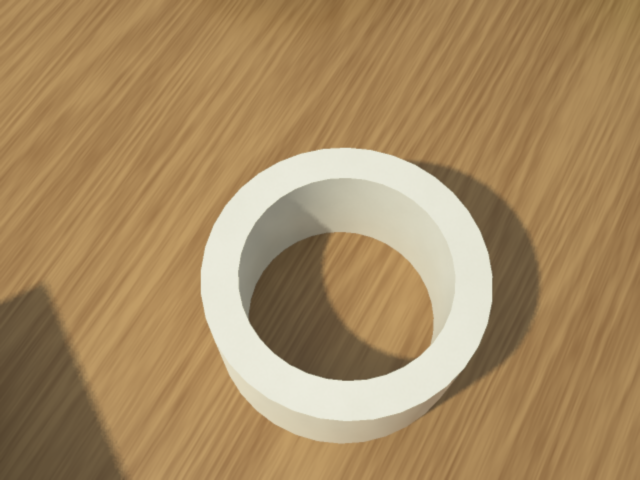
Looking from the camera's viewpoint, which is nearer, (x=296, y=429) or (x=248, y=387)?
(x=248, y=387)

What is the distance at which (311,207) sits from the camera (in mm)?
286

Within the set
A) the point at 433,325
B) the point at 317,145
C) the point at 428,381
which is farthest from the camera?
the point at 317,145

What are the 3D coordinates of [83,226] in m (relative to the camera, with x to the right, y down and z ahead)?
(-0.102, -0.006, 0.311)

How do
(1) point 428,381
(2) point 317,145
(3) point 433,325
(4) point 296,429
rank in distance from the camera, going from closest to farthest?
(1) point 428,381 < (4) point 296,429 < (3) point 433,325 < (2) point 317,145

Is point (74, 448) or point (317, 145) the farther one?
point (317, 145)

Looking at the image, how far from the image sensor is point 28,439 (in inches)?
10.82

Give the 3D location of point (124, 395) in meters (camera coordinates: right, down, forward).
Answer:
(-0.076, 0.061, 0.282)

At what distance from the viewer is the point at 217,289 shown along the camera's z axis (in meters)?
0.25

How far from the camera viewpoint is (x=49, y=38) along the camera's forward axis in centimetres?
35.2

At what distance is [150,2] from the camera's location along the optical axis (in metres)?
0.36

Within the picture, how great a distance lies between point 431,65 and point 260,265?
0.13m

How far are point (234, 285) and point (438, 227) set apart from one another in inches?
2.99

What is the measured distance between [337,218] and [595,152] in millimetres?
126

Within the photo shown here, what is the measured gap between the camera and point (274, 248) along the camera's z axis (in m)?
0.30

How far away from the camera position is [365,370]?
0.29 metres

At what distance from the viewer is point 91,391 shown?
28.3 centimetres

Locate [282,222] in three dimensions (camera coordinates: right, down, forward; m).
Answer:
(-0.015, -0.007, 0.284)

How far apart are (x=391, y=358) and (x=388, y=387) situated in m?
0.05

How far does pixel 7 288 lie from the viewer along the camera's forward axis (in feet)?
0.98

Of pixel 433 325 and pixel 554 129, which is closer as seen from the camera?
pixel 433 325

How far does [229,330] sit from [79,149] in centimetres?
13.5

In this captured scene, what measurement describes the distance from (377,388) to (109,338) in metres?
0.12
